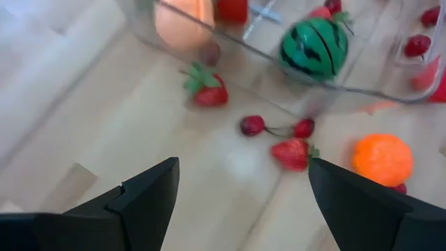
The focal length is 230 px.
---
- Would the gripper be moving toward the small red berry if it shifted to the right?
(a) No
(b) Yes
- (b) Yes
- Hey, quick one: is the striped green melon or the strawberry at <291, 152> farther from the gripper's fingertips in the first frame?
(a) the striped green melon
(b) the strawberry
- (a) the striped green melon
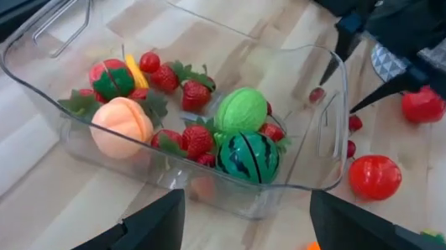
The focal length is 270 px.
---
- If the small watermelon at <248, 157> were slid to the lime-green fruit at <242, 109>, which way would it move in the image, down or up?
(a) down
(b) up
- (b) up
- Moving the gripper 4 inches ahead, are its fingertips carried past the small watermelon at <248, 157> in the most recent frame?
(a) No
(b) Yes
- (a) No
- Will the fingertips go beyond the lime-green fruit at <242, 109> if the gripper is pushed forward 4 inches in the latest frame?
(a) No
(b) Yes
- (a) No
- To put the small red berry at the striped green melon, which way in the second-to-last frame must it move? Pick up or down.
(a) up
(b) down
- (a) up
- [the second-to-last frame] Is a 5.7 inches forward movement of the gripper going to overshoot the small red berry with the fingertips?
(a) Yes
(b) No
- (a) Yes
